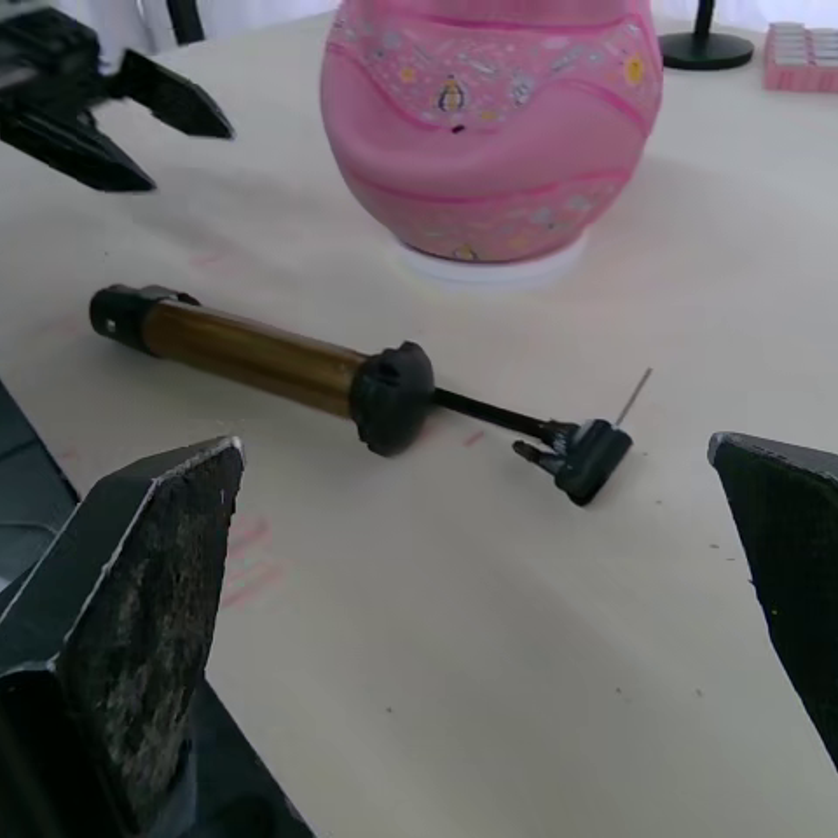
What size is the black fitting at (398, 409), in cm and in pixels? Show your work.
Physical size: about 3.7 cm
Endpoints: (377, 355), (411, 443)
Size in pixels = sqrt((411 - 377)^2 + (443 - 355)^2) = 94 px
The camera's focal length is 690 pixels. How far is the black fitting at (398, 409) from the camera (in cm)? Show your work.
Distance = focal length * physical size / size in pixels = 690 * 3.7 / 94 = 27.2 cm
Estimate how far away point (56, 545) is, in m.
0.064
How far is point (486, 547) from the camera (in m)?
0.233
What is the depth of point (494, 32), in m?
0.312
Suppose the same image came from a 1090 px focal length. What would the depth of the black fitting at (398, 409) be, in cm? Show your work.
Distance = focal length * physical size / size in pixels = 1090 * 3.7 / 94 = 42.9 cm
